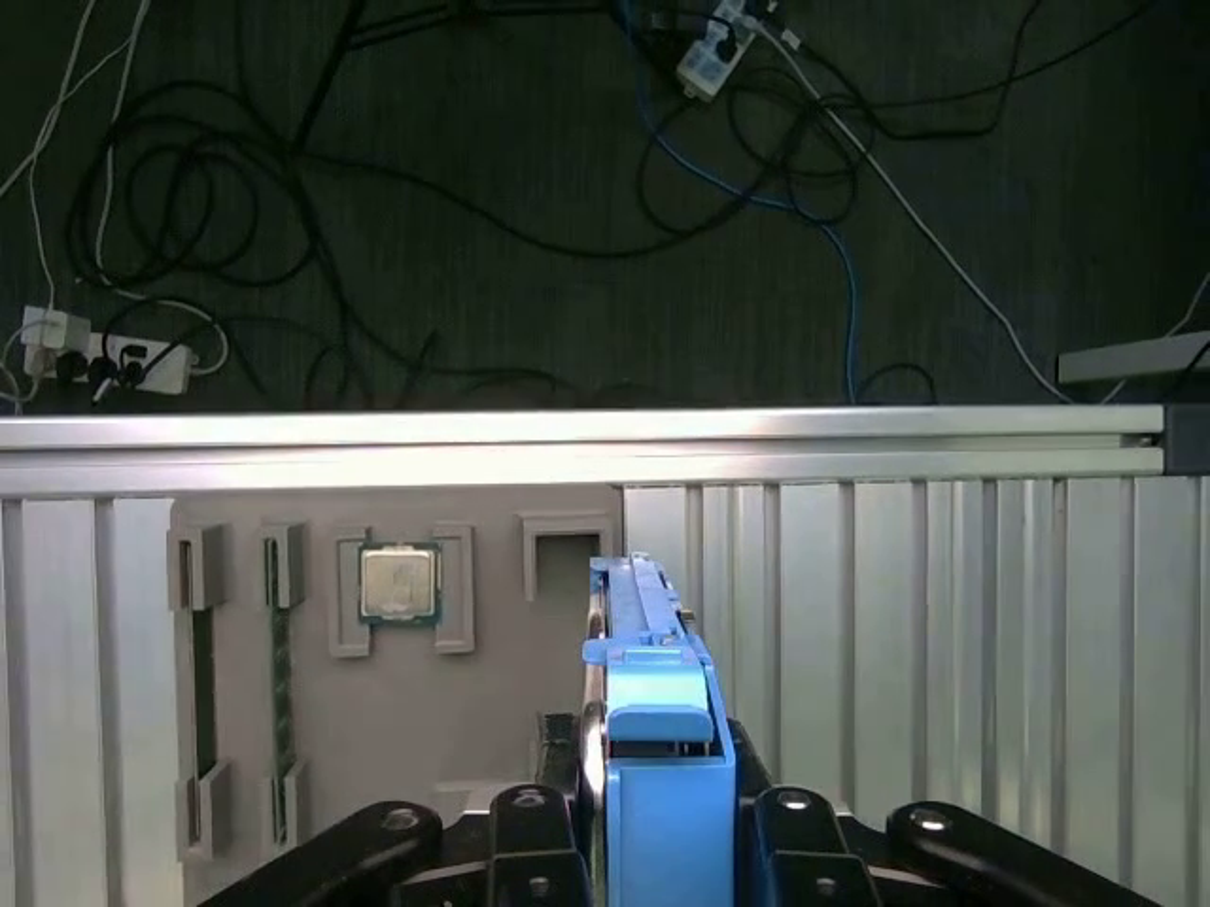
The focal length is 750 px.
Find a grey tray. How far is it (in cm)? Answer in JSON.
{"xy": [490, 662], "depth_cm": 35.4}
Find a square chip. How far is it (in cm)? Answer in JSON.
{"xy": [397, 584], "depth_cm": 33.9}
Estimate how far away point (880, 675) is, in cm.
38.6
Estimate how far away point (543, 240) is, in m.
1.199
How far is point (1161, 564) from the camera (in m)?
0.401
